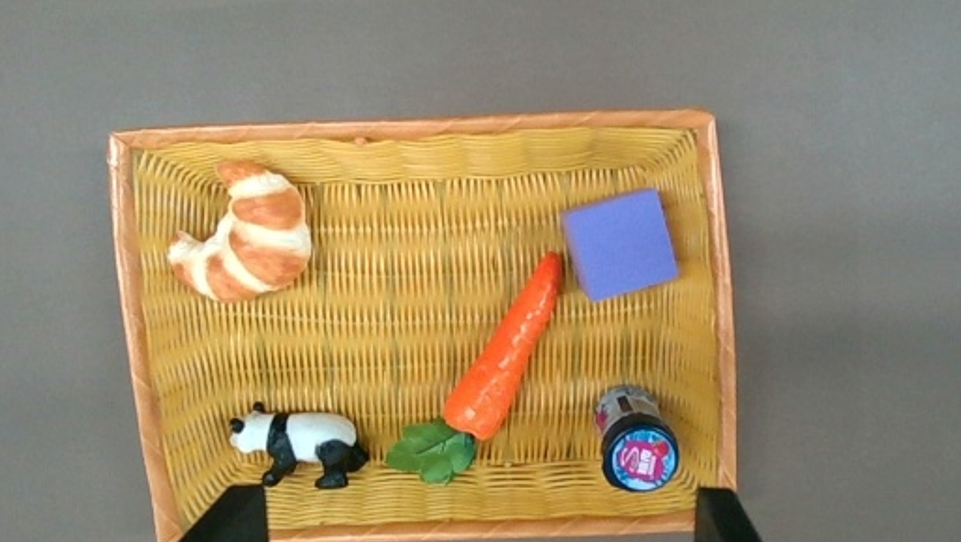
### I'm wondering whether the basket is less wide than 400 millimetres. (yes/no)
yes

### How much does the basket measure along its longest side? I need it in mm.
Maybe 396 millimetres.

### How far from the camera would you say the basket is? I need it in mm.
Close to 531 millimetres.

